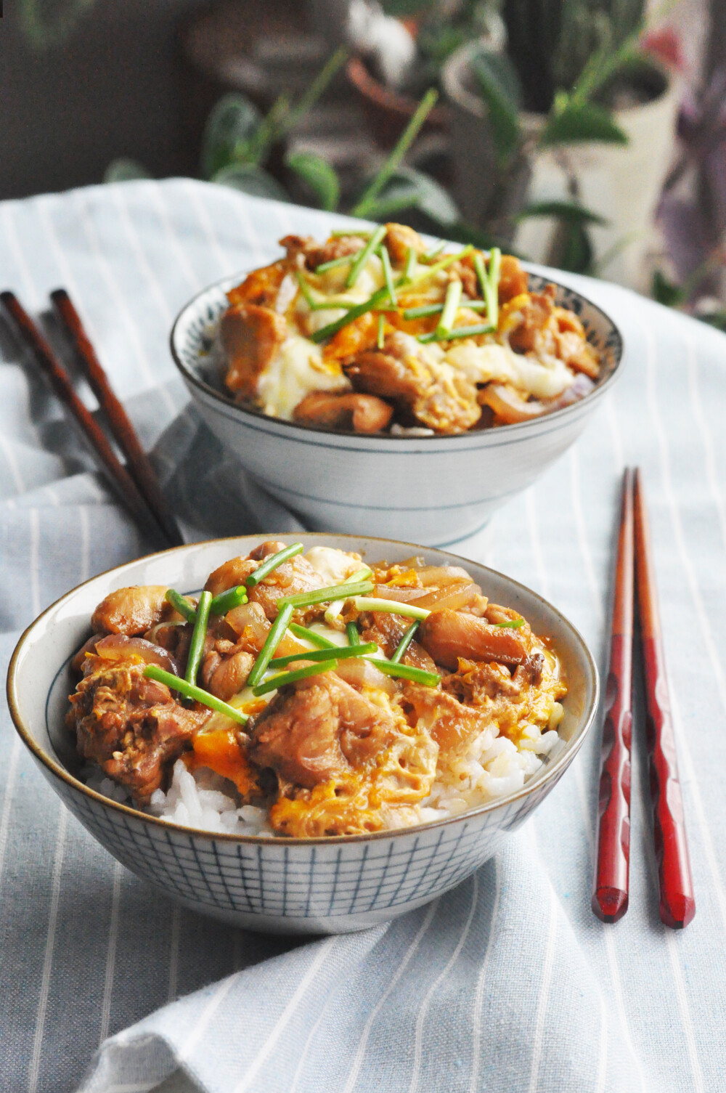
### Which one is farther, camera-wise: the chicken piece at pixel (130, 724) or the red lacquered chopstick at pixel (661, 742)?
The red lacquered chopstick

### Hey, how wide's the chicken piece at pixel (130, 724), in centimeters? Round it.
About 3 cm

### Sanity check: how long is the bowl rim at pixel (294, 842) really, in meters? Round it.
About 0.14 m

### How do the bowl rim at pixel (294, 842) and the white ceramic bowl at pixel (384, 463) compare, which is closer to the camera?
The bowl rim

